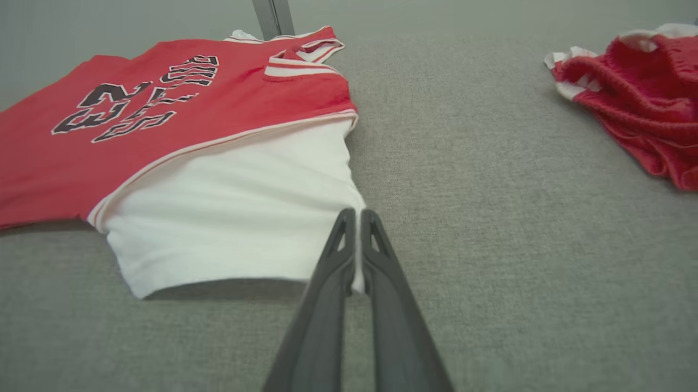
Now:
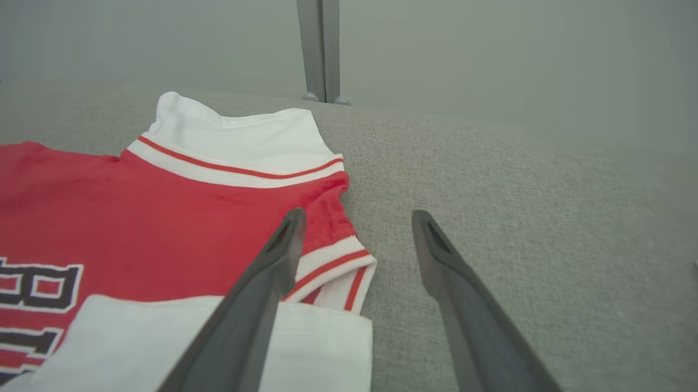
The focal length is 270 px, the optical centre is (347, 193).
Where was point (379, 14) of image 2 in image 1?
out of view
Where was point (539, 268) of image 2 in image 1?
[436, 78]
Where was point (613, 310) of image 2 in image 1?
[481, 85]
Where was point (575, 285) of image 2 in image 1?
[458, 80]
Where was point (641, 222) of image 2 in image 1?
[509, 50]
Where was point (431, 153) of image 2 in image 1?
[368, 48]
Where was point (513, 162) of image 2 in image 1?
[426, 40]
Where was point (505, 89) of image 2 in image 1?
[437, 17]
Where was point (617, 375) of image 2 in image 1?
[480, 107]
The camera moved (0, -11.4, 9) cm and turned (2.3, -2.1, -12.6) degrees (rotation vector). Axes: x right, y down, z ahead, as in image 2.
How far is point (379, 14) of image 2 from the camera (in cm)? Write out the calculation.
Same point in image 1: out of view, so can't triangulate
Depth by eye: about 46.0 cm
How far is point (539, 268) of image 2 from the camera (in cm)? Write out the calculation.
Same point in image 1: (436, 78)
Lens distortion: small
With the camera's turn undone = (436, 78) rotated by (-2.3, 2.1, 12.6) degrees = (468, 112)
Disparity in y = 112 - 268 = -156 px
Pixels from centre = 112 - 193 = -81 px
Depth = (focal length * move down - pixels from centre * move ahead) / disparity = (270 * (-11.4) - (-81) * 9) / (-156) = (-3078 - (-729)) / (-156) = -2349 / (-156) = 15.1 cm
